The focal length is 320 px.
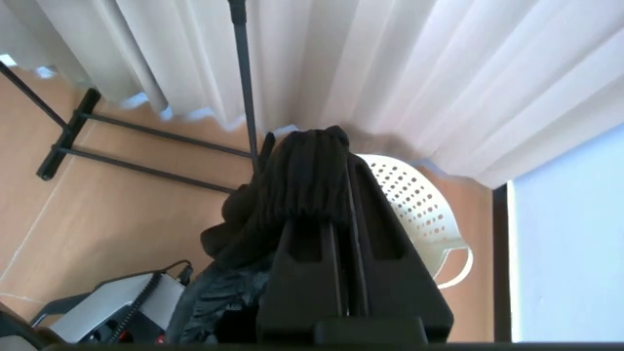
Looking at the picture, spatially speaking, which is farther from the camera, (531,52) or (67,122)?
(67,122)

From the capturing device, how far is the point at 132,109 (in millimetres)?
1331

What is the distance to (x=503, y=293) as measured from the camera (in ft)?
3.759

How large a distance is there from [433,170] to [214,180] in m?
0.921

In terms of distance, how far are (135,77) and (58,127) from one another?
0.405m

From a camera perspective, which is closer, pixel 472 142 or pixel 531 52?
pixel 531 52

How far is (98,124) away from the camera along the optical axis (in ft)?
4.217

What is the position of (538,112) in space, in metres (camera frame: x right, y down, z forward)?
(0.647, -0.185, 0.894)

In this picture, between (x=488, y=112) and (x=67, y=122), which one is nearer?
(x=488, y=112)

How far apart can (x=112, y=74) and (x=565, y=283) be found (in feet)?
5.461

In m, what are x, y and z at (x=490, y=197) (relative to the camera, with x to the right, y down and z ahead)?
(0.767, 0.084, 1.346)

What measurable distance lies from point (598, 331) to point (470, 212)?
0.580 meters

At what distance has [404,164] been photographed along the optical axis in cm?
99.1

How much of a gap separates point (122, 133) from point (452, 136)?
4.207ft

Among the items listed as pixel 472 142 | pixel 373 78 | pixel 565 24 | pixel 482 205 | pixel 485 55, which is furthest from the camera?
pixel 482 205

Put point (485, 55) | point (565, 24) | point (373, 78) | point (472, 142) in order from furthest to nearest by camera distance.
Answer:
point (472, 142)
point (373, 78)
point (485, 55)
point (565, 24)

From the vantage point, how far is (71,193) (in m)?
1.167

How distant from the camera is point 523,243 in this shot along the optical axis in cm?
112.3

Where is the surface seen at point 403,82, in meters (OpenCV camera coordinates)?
(0.261, -0.270, 0.896)

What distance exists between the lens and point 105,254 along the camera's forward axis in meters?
1.101

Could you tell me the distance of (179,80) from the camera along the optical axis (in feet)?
3.730

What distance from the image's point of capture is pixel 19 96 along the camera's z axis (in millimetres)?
1305

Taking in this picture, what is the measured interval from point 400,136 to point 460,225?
17.78 inches
